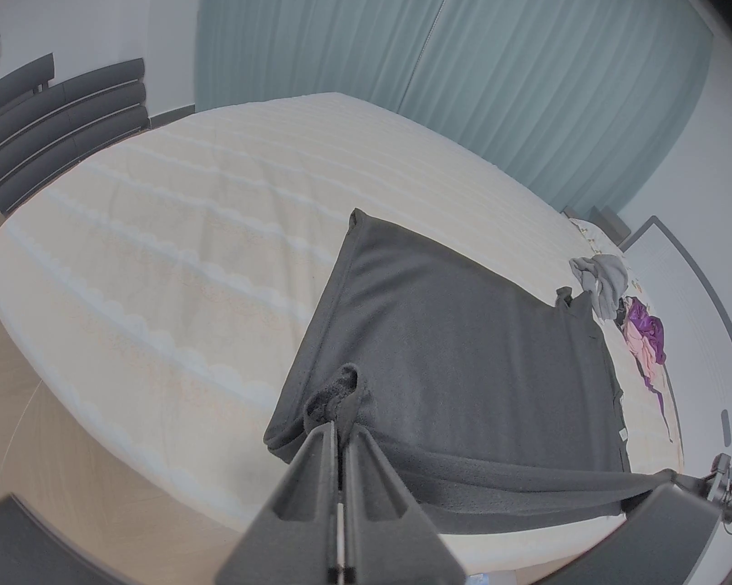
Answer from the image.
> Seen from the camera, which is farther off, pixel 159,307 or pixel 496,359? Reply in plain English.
Pixel 496,359 is deeper.
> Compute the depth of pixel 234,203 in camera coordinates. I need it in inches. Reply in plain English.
Around 9.6 in.
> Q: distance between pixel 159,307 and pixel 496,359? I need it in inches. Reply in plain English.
~12.9 in
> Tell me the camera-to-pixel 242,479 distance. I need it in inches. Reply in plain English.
Somewhere near 4.3 in.
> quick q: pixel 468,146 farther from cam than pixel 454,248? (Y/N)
Y.
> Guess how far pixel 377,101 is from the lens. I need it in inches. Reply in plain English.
Approximately 49.7 in.
